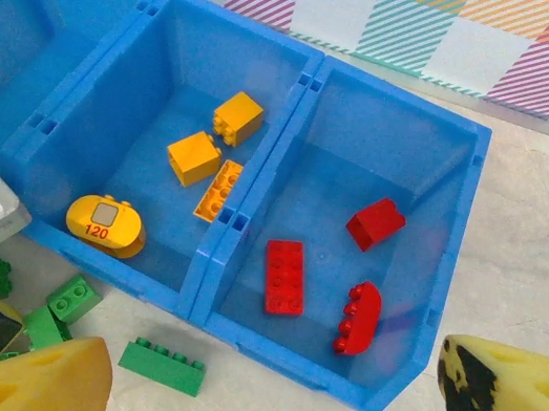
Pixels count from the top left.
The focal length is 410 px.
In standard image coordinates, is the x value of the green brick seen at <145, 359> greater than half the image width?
no
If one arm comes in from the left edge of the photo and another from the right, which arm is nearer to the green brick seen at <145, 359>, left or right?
left
